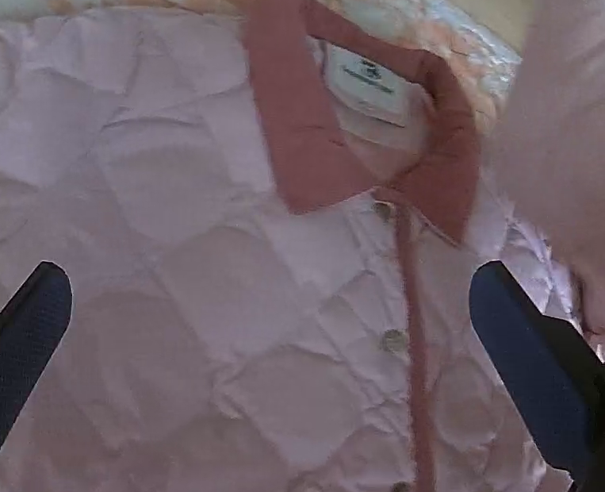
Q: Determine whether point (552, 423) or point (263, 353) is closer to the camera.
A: Point (552, 423).
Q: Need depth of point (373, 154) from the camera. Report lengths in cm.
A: 36.5 cm.
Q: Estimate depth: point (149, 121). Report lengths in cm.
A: 26.5 cm.
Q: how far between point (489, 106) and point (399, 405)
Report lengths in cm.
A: 38.3 cm.
